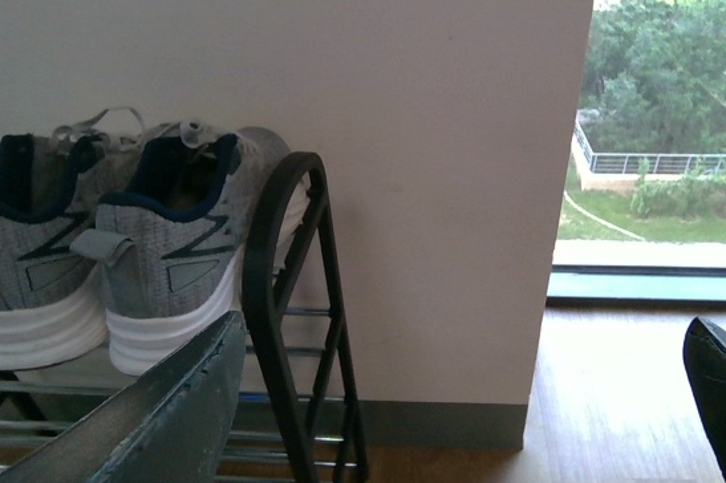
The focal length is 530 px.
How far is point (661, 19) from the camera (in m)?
0.77
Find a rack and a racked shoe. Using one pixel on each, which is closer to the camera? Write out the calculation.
Rack: pixel (293, 454), depth ≈ 40.6 cm
Racked shoe: pixel (166, 238), depth ≈ 26.1 cm
Depths: 26.1 < 40.6
Closer to the camera: racked shoe
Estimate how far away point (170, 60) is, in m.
0.47
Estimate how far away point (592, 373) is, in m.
0.89
